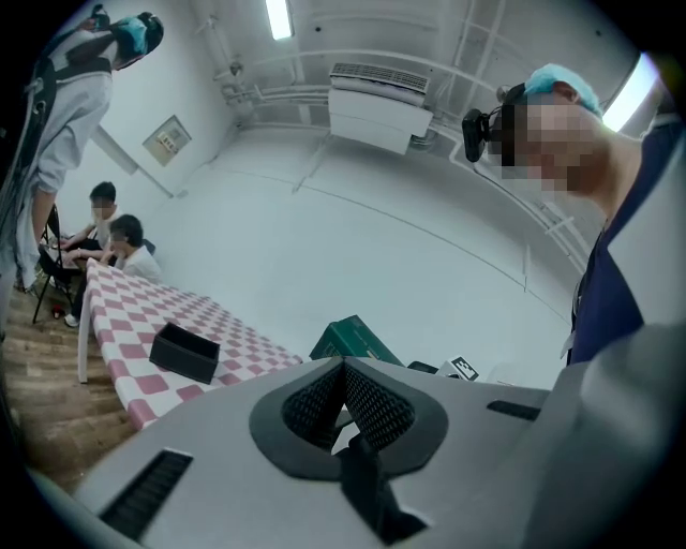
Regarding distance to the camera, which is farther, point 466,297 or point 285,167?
point 285,167

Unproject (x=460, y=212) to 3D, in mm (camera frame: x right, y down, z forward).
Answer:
(1183, -632, 1355)

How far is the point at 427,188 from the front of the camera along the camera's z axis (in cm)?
144.5

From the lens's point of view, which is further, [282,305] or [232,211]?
[232,211]

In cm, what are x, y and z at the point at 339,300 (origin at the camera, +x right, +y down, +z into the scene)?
(-2.3, 18.3, 116.9)

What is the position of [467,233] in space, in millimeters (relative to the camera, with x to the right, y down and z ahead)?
(1195, -406, 1292)

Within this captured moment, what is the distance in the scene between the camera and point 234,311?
1.16 metres

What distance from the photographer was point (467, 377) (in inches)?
7.78

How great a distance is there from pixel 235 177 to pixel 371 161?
163.7 cm

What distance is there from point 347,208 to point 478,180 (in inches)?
68.97

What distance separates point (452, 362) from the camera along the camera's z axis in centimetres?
22.2

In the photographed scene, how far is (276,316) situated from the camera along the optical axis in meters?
1.15

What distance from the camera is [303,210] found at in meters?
1.39

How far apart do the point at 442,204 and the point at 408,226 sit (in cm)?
50.7

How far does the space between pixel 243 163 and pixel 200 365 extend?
7.625 feet

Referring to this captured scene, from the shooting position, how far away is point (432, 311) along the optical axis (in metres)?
1.12

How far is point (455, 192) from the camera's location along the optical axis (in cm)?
142.9

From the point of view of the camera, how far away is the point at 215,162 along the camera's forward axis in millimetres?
1740

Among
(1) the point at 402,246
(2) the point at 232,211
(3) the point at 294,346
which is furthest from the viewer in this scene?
(2) the point at 232,211

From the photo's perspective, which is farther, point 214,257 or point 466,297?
point 214,257

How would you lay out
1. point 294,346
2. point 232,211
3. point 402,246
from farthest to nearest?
point 232,211 → point 402,246 → point 294,346

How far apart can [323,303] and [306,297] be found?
0.14 meters

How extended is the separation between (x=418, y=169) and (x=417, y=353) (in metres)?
1.84
